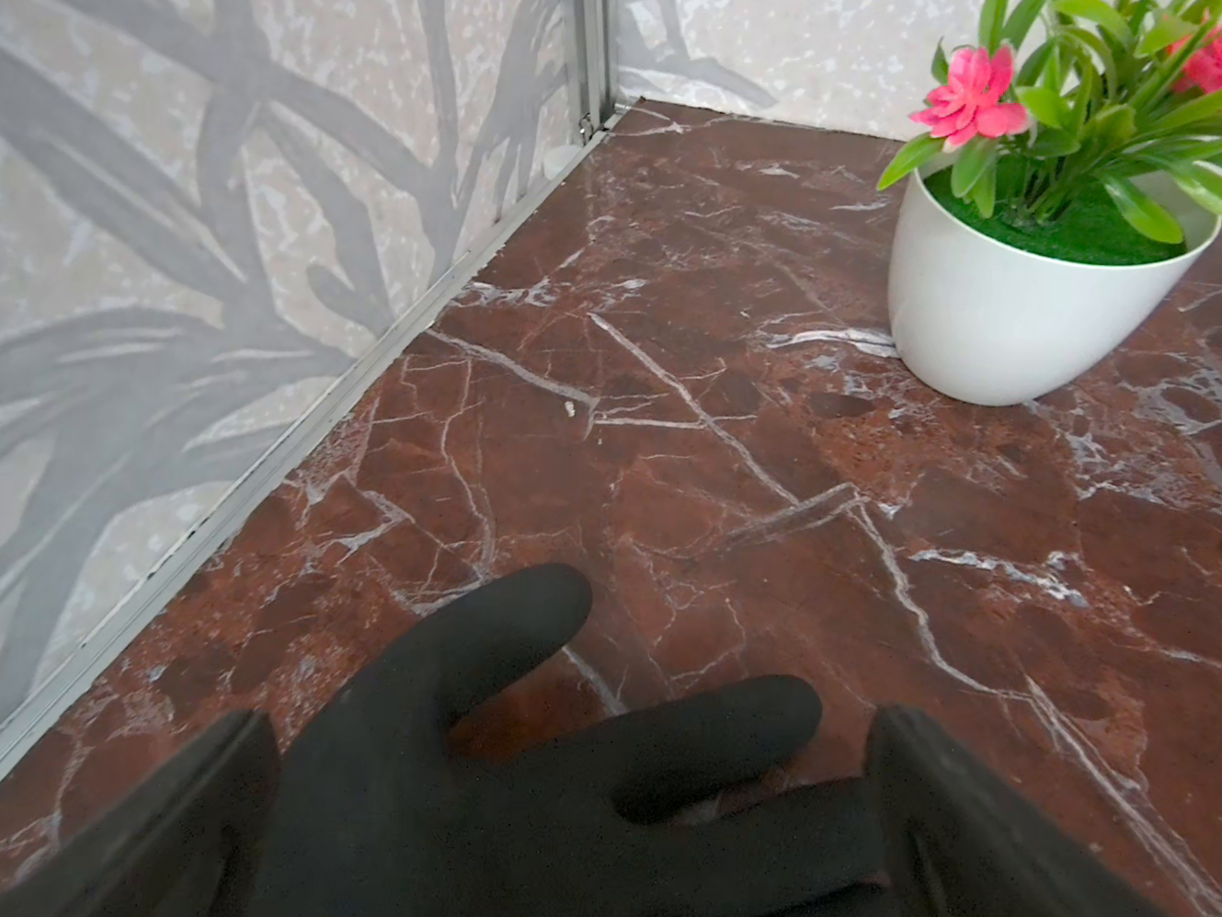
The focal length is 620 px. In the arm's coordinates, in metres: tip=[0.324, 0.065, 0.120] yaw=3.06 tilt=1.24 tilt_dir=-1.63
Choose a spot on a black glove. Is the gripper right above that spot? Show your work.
Black glove: at (422, 845)
Where the gripper would land: (593, 850)
Offset right in the image: about -0.042 m
Offset up in the image: about 0.001 m
Image right, in the arm's axes = (cos(yaw), sin(yaw)) = (cos(3.06), sin(3.06)) = (-0.997, 0.082)
Image up, in the arm's axes = (-sin(yaw), cos(yaw)) = (-0.082, -0.997)
Move = offset right * image right + offset up * image up = -0.042 * (-0.997, 0.082) + 0.001 * (-0.082, -0.997) = (0.042, -0.004) m
Target = tip + move = (0.324, 0.065) + (0.042, -0.004) = (0.366, 0.061) m
Length of the move = sqrt(0.042^2 + (-0.004)^2) = 0.042 m
Lined up (within 0.02 m)? 0.042 >= 0.02, so no
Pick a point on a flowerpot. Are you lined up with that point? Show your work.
Flowerpot: at (1005, 320)
Where the gripper would land: (593, 850)
Offset right in the image: about 0.155 m
Offset up in the image: about 0.143 m
Image right, in the arm's axes = (cos(yaw), sin(yaw)) = (cos(3.06), sin(3.06)) = (-0.997, 0.082)
Image up, in the arm's axes = (-sin(yaw), cos(yaw)) = (-0.082, -0.997)
Move = offset right * image right + offset up * image up = 0.155 * (-0.997, 0.082) + 0.143 * (-0.082, -0.997) = (-0.166, -0.130) m
Target = tip + move = (0.324, 0.065) + (-0.166, -0.130) = (0.158, -0.065) m
Length of the move = sqrt((-0.166)^2 + (-0.130)^2) = 0.211 m
Lined up (within 0.02 m)? 0.211 >= 0.02, so no
